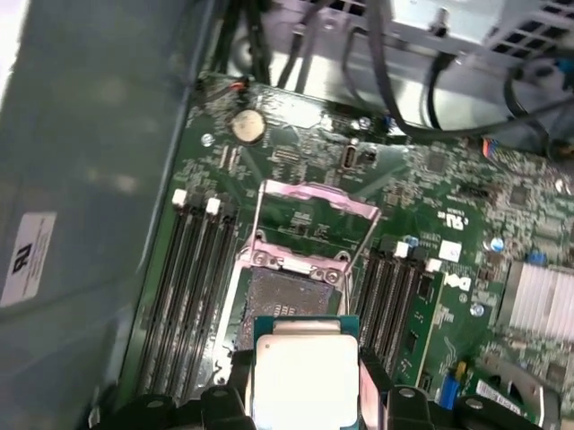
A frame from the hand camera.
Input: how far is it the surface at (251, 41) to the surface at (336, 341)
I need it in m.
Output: 0.197m
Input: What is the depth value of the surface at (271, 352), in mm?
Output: 144mm
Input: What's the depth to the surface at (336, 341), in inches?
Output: 5.8in
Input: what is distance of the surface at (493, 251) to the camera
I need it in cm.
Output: 22.8cm
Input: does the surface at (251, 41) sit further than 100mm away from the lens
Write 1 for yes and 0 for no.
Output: 1
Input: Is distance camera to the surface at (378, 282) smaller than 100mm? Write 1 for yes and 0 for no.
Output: 0
